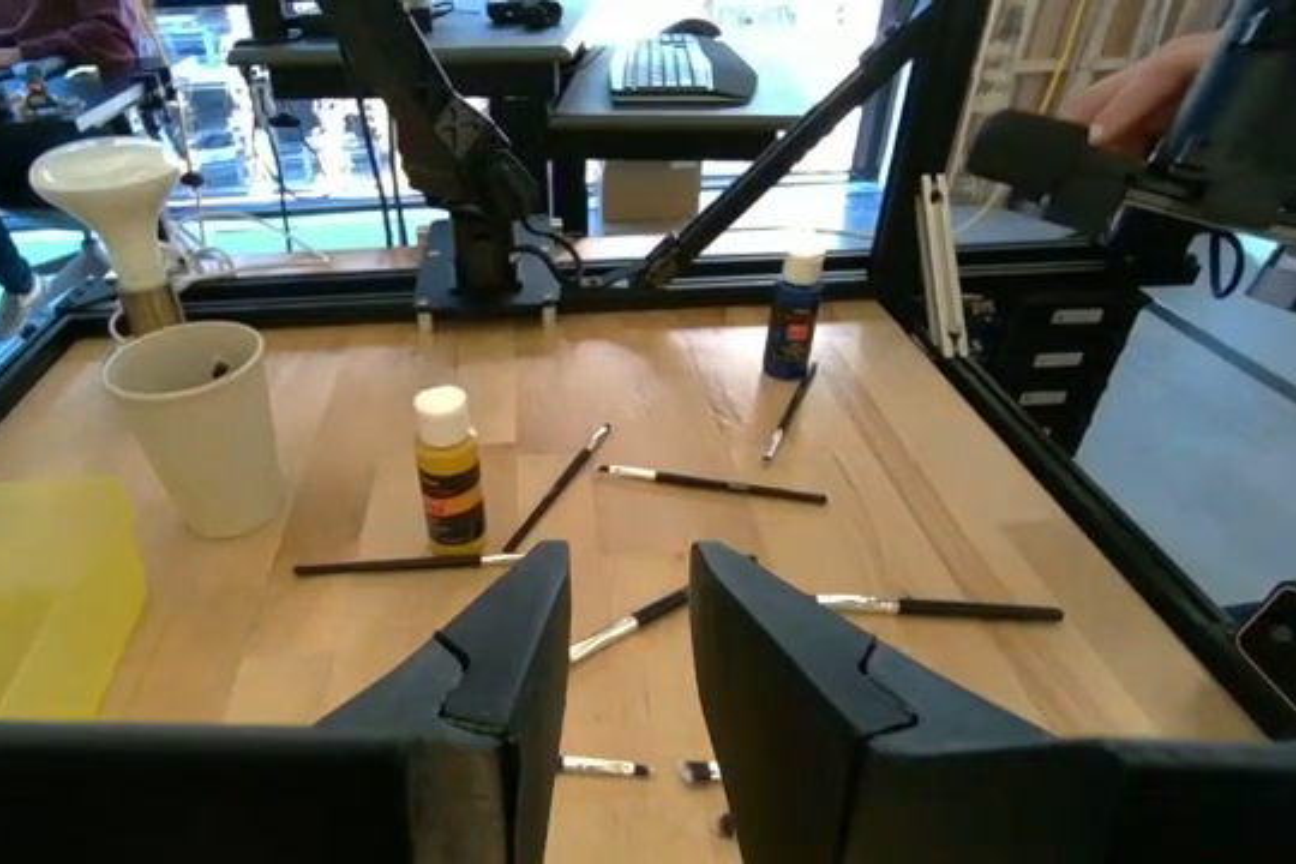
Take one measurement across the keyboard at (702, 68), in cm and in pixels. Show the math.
Actual size ~ 20.2 cm
Endpoints: (613, 67), (752, 70)
Size in the image = sqrt((752 - 613)**2 + (70 - 67)**2) = 139 px
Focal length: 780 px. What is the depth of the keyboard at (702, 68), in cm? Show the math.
Depth = focal length * actual size / size in the image = 780 * 20.2 / 139 = 113.4 cm
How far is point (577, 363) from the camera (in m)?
0.624
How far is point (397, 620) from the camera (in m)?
0.410
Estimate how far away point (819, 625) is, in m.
0.078
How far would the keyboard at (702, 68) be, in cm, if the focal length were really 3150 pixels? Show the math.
Depth = focal length * actual size / size in the image = 3150 * 20.2 / 139 = 457.8 cm
